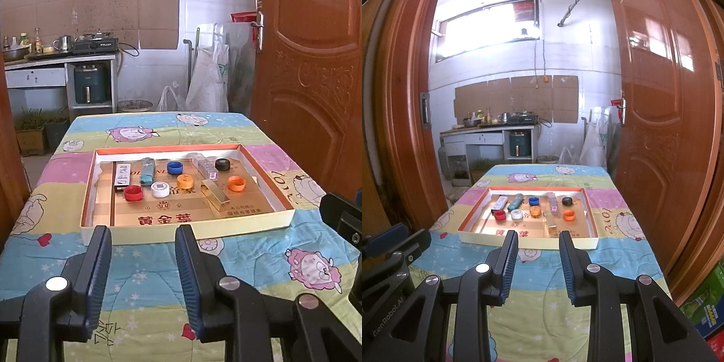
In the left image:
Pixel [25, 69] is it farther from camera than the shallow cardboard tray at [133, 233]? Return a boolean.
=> true
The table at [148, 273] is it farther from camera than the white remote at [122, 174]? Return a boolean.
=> false
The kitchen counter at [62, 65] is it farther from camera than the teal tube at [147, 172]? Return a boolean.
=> true
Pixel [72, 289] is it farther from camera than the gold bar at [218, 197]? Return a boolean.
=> false
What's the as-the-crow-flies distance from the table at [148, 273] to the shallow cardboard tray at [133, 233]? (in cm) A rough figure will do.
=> 5 cm
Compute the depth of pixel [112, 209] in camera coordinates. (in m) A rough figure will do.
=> 0.39 m
